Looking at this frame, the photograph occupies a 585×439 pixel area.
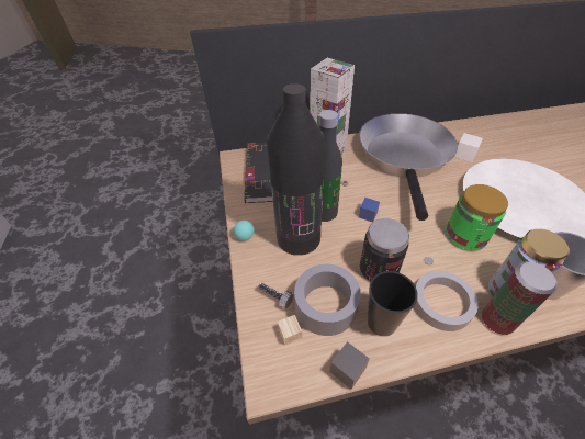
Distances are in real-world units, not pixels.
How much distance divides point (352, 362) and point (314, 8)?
1990 millimetres

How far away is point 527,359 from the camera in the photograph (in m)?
1.101

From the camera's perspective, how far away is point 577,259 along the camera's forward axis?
0.554 m

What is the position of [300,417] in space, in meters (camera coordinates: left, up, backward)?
(-0.024, -0.596, -1.020)

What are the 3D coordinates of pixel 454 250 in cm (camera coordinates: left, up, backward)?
(-31.8, -6.1, -64.8)

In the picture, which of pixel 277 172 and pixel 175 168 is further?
pixel 175 168

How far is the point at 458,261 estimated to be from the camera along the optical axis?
0.630m

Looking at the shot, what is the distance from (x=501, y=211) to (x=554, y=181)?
309mm

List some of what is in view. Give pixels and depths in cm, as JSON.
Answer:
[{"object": "cube", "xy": [468, 147], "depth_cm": 81.1}, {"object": "box", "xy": [333, 94], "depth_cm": 71.1}, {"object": "jar", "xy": [476, 216], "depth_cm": 58.5}, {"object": "block", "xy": [290, 329], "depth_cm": 52.8}]

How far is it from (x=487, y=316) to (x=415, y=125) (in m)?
0.559

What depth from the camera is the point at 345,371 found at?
467 millimetres

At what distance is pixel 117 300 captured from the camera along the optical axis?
132.2cm

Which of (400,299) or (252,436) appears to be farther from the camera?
(252,436)

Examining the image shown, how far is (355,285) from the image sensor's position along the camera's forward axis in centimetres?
54.9

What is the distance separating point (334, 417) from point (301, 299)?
0.680 m

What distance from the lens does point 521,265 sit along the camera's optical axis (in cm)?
46.3

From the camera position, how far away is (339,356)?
1.581 feet

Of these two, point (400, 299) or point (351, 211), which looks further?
point (351, 211)
